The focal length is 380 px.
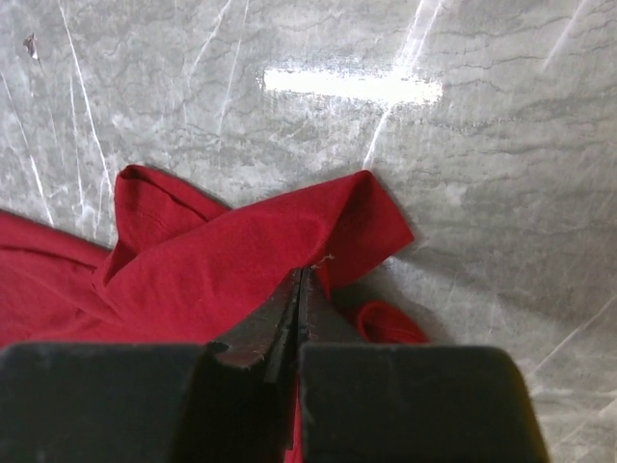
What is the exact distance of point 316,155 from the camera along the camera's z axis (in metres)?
0.163

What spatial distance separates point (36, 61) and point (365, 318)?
10.60 inches

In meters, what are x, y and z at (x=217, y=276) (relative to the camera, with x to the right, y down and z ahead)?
(-0.048, 0.023, 0.186)

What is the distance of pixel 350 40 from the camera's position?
0.459 ft

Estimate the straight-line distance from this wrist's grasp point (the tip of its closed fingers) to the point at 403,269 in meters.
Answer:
0.044

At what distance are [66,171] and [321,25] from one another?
229 millimetres

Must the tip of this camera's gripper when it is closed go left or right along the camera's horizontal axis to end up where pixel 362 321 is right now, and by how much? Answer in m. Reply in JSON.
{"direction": "right", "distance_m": 0.025}

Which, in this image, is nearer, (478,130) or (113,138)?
(478,130)

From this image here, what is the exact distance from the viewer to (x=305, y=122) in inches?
6.32

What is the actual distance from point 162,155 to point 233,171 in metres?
0.053

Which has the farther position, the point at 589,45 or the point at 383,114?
the point at 383,114

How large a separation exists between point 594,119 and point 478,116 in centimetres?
3.2

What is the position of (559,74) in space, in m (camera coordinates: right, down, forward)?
(0.073, -0.046, 0.112)

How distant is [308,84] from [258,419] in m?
0.131

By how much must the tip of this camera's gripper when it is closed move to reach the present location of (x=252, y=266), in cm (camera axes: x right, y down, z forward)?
(-2.4, -0.1, 2.7)

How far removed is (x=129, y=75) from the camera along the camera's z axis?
8.14 inches

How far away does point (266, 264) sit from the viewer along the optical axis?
17.3 cm

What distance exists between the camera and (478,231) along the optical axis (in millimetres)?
139

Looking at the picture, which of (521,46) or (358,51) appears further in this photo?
(358,51)

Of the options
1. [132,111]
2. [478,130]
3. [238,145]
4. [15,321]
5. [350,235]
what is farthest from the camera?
[15,321]

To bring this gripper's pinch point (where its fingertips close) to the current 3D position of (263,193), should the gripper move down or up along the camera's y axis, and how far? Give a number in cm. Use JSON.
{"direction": "up", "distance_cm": 3.6}

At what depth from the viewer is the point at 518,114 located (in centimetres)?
12.0

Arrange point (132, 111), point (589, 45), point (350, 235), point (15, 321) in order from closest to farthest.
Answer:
point (589, 45) < point (350, 235) < point (132, 111) < point (15, 321)

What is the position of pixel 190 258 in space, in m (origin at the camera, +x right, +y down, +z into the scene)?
(-0.063, 0.014, 0.190)

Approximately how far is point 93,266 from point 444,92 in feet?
0.870

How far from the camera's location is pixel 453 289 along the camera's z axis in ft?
0.496

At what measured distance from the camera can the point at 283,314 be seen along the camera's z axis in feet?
0.317
